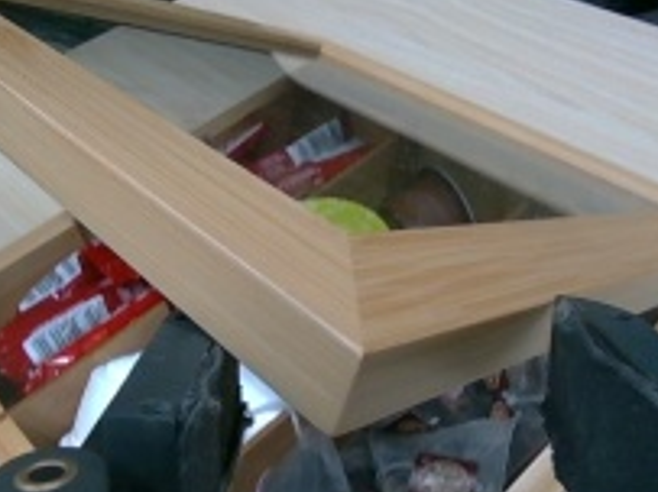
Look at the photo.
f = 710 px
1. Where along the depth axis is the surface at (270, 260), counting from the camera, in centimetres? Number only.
9.0
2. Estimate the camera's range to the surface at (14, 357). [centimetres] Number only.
25.1
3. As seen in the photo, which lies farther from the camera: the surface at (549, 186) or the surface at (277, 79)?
surface at (277, 79)
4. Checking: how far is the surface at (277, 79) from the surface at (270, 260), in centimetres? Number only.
24.9
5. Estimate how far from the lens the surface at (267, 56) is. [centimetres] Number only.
33.7
